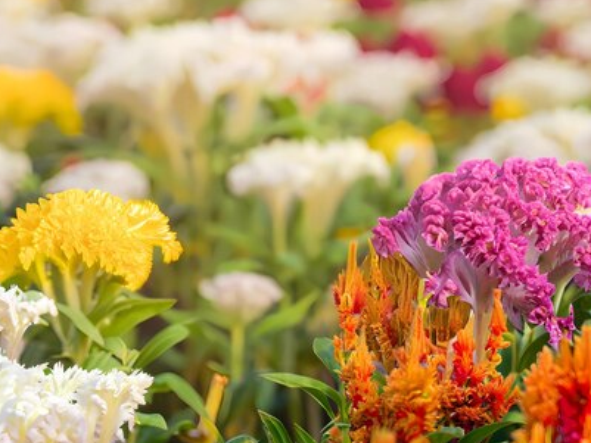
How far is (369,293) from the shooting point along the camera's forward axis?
196 centimetres

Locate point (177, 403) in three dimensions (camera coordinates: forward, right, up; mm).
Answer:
(3721, -307, -475)

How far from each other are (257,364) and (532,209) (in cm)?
166

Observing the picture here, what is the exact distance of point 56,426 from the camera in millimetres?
1697

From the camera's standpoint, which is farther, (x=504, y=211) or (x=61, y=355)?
(x=61, y=355)

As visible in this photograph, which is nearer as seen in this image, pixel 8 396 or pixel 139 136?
pixel 8 396

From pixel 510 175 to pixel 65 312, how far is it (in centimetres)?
72

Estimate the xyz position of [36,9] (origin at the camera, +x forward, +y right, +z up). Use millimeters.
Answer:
(6369, -1160, 949)

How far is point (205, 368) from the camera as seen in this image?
370 centimetres

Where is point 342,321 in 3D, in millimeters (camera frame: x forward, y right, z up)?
(1891, 62, -132)

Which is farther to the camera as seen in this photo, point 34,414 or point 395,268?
point 395,268

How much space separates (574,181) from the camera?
2.02 meters

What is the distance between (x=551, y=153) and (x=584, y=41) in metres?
2.35

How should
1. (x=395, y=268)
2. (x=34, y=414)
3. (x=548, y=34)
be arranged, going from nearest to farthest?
(x=34, y=414) → (x=395, y=268) → (x=548, y=34)

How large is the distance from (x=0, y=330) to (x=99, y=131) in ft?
10.7

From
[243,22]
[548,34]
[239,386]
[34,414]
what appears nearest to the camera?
[34,414]

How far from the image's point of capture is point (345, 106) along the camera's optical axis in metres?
5.03

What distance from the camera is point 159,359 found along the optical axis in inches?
151

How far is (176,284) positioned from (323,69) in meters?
0.93

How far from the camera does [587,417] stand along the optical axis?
1.62 metres

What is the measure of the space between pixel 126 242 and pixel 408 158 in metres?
2.14

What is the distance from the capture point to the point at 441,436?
72.5 inches

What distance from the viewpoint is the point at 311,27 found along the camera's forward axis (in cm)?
583
